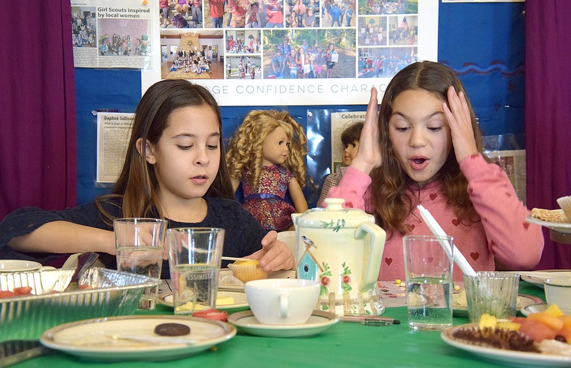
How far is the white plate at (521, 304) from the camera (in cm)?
98.8
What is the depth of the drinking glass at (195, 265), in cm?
87.2
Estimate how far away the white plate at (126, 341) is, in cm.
69.5
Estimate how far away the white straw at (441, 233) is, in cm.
93.7
